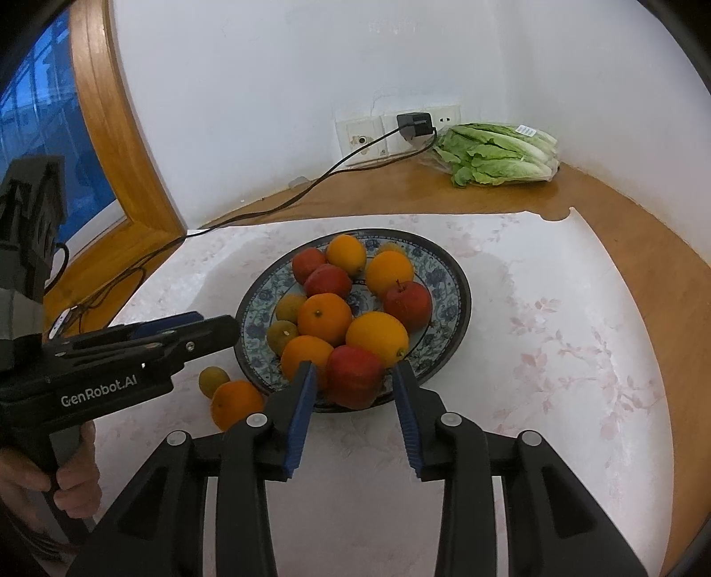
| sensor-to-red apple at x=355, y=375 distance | 0.121 m |
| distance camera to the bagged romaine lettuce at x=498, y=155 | 0.315 m |
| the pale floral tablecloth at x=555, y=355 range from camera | 0.140 m |
